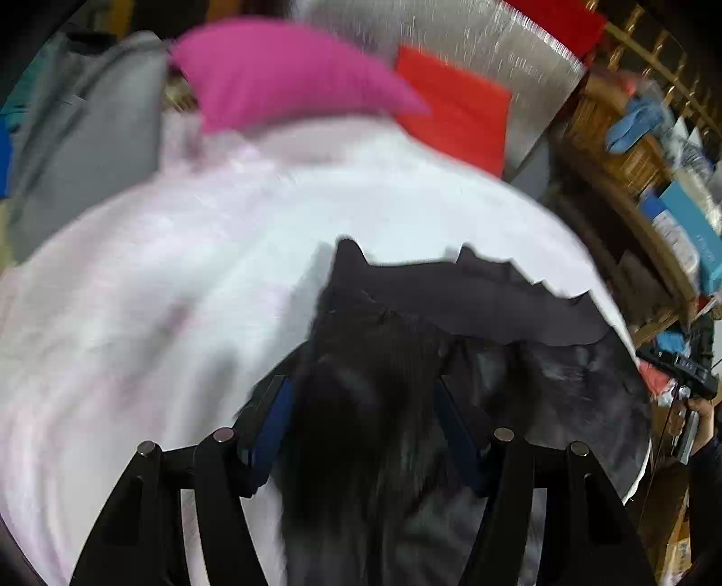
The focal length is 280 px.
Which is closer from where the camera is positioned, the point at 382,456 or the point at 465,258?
the point at 382,456

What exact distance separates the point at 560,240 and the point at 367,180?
0.528m

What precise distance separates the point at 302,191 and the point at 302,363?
0.823ft

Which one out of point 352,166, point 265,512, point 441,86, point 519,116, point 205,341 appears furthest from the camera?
point 519,116

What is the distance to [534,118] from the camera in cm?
66.2

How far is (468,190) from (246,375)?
51.9cm

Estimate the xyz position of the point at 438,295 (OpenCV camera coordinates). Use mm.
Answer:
(68, -13, 236)

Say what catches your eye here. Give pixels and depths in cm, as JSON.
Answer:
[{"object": "magenta pillow", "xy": [280, 77], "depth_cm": 22.0}, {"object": "dark garment", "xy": [451, 325], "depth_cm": 21.8}, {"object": "white bed sheet", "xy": [181, 280], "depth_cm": 20.0}]

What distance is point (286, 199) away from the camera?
30.7 cm

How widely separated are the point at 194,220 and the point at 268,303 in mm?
141

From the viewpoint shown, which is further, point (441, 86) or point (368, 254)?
point (441, 86)

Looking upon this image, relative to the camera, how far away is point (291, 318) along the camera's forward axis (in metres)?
0.214

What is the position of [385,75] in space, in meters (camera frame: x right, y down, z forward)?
(0.037, -0.365, 0.316)

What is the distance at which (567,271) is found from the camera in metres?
0.465

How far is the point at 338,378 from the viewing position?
15.4 centimetres

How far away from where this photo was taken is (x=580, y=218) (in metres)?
0.821

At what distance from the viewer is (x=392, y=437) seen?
14.1 centimetres

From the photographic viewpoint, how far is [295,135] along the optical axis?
1.152 feet
